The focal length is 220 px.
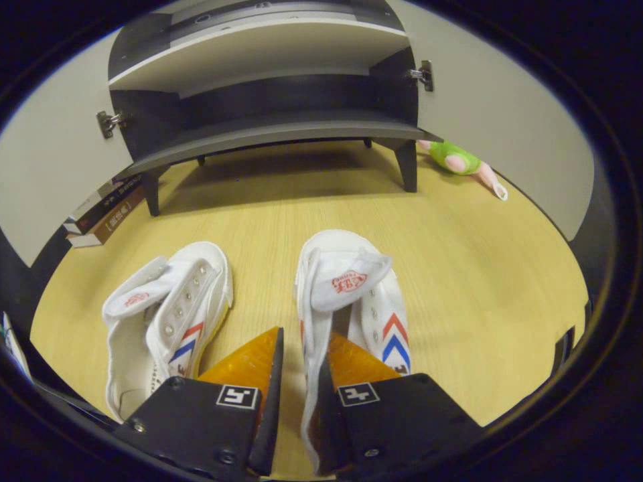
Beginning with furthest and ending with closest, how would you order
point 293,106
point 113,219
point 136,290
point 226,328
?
point 293,106 → point 113,219 → point 226,328 → point 136,290

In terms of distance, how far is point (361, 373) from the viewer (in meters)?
0.09

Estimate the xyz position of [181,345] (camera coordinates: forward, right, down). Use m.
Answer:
(0.106, -0.092, 0.082)

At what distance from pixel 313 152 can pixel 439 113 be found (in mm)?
336

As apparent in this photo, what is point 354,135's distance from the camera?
23.6cm

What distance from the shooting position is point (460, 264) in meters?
0.22

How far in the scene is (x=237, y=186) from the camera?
0.36 metres

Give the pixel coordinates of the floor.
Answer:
(482, 267)

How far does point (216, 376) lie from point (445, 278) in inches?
8.99

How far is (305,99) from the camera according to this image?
40.2cm

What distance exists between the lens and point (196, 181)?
1.303 feet

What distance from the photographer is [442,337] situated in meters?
0.15

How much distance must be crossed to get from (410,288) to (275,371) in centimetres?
15.8

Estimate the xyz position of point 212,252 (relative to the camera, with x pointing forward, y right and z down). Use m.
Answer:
(0.195, -0.109, 0.013)

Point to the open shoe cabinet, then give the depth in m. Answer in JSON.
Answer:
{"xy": [261, 134], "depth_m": 0.223}

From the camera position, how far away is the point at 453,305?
179mm

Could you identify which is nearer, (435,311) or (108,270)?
(435,311)

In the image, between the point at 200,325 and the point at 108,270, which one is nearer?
the point at 200,325

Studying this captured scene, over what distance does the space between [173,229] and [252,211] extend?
0.429ft
